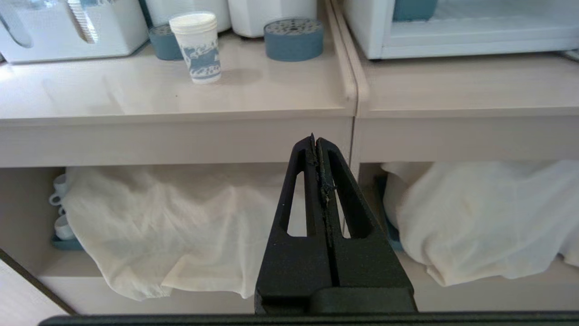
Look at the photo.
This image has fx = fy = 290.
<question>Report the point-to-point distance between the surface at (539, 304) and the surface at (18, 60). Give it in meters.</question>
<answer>about 1.387 metres</answer>
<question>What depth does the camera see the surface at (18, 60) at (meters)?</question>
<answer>about 0.640 metres</answer>
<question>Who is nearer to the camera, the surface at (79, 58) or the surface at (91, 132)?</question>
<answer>the surface at (91, 132)</answer>
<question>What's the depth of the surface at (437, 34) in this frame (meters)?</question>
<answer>about 0.496 metres</answer>
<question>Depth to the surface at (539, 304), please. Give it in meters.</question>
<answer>about 0.766 metres</answer>
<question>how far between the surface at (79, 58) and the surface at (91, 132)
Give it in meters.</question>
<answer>about 0.288 metres</answer>
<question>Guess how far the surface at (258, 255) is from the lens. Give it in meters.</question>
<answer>about 0.723 metres</answer>
